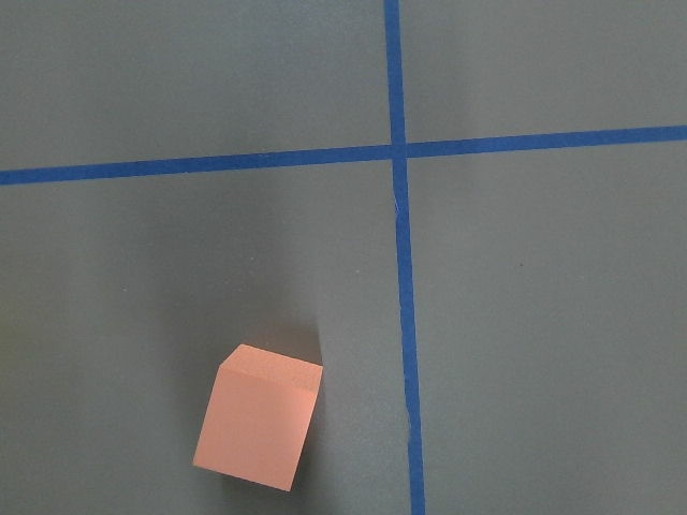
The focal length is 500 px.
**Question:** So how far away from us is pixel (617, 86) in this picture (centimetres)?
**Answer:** 33.8 centimetres

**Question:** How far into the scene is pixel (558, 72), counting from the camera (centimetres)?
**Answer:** 33.7 centimetres

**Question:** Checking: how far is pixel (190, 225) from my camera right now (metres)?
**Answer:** 0.346 metres

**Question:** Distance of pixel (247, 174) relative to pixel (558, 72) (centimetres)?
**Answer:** 22.4 centimetres

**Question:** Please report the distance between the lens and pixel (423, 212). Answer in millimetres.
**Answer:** 344 millimetres

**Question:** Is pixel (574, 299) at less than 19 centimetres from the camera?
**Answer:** no

